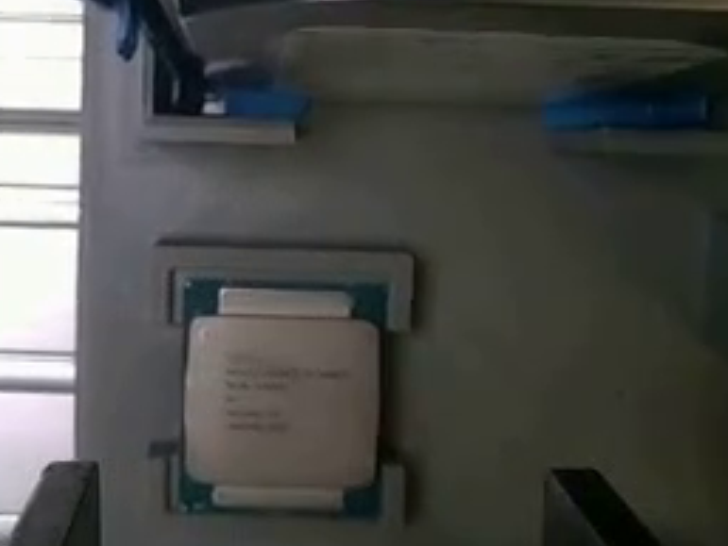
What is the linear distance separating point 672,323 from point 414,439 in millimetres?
65

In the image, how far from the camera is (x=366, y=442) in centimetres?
25.1

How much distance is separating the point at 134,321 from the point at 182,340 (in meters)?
0.013

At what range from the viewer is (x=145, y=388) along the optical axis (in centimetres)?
25.8

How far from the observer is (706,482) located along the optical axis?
273 mm

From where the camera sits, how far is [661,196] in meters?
0.264

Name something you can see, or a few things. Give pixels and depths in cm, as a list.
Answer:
- cpu (284, 405): 24.9 cm

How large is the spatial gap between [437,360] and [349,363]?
0.025 meters

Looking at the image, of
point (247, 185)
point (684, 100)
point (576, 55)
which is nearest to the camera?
point (576, 55)

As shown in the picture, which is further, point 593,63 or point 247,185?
point 247,185

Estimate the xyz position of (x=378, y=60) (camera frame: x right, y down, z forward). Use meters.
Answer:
(0.002, -0.032, 0.169)

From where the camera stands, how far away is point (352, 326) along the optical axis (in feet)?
0.817

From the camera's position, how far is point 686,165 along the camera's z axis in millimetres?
263

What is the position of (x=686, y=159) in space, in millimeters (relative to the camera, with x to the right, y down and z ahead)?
(73, -26, 263)

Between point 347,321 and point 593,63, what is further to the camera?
point 347,321

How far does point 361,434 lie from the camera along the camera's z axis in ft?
0.823

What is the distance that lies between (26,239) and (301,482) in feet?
0.278

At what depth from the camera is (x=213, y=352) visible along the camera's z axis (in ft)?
0.809
